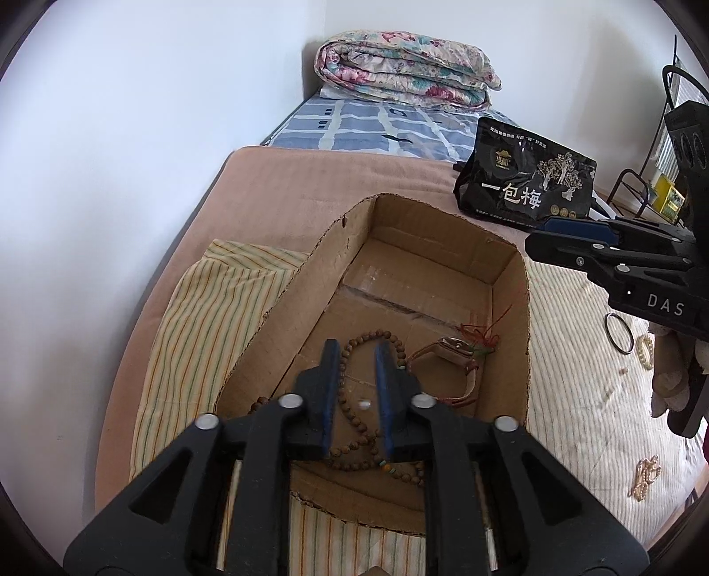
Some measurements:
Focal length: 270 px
1. What's nearer the camera in this picture, point (483, 205) or the small pearl earring at (364, 404)?
The small pearl earring at (364, 404).
2. checking depth order, the folded floral quilt at (403, 71) or the cardboard box at (510, 262) nearer the camera?
It's the cardboard box.
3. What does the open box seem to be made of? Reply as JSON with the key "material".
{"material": "cardboard"}
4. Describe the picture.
A gripper reaches over an open box holding a beaded string and a strapped item, set on a cloth-covered bed with a black bag and a folded quilt behind it and another gripper at the right.
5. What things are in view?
An open box with a beaded string and a strapped item inside, a black bag, a folded floral quilt, striped cloth, some small jewellery, and gripper parts.
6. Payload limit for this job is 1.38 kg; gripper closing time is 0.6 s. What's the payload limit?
1.38 kg
7. If I'm looking through this camera, how far away is the point at (310, 186) (centimeters)? Round it.
I'd estimate 39 centimetres.
8. Which has more distance from the camera: the black snack bag at (525, 186) or the striped cloth at (572, 399)?
It's the black snack bag.
